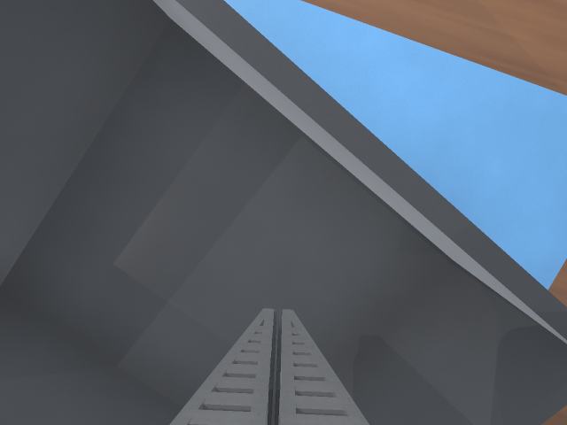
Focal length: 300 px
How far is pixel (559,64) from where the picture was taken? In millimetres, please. 132 millimetres
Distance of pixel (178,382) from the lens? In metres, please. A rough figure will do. 0.17 metres
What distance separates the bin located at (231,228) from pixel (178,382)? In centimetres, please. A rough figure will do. 10 centimetres
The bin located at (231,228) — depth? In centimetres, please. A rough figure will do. 15 centimetres
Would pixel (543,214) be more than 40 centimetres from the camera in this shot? no
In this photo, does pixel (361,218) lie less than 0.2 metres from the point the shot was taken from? yes
